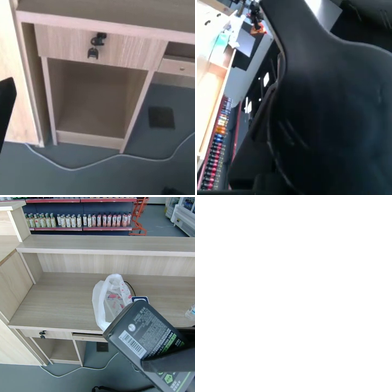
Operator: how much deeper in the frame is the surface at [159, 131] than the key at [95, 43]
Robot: 62.9 cm.
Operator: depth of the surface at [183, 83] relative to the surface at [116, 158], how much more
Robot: 21.4 cm.
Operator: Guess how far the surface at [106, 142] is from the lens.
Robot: 111.0 cm.
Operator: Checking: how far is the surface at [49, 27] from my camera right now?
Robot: 60.9 cm.
